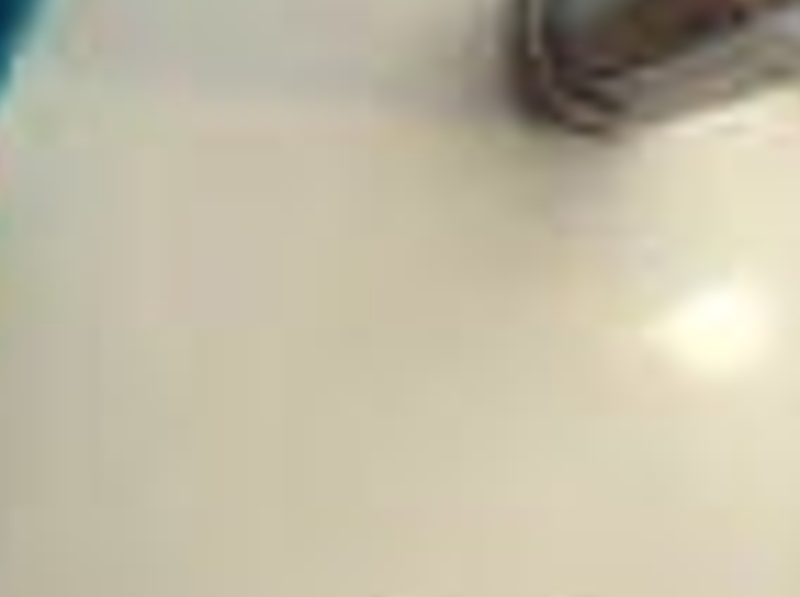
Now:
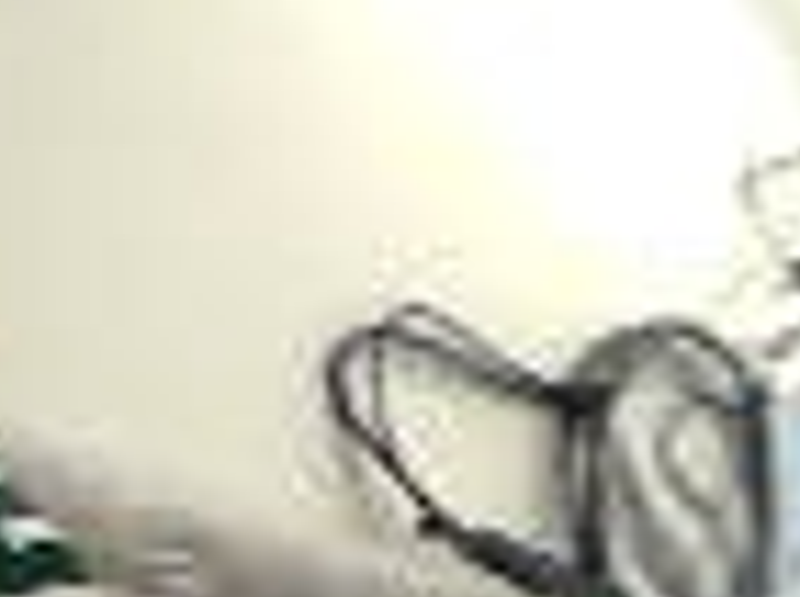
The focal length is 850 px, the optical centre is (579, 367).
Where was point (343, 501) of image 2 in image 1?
out of view
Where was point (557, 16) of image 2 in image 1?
out of view
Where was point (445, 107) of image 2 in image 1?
out of view
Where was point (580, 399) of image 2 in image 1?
out of view
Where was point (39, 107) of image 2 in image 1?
out of view
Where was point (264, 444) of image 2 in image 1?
out of view
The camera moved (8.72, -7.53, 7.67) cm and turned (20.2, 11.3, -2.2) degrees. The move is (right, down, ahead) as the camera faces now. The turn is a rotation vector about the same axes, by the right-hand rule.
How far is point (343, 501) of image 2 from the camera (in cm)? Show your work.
Match in image 1: out of view, so can't triangulate
Depth by eye ≈ 28.8 cm
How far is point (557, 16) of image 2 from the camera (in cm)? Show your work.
Match in image 1: out of view, so can't triangulate
Depth by eye ≈ 42.9 cm
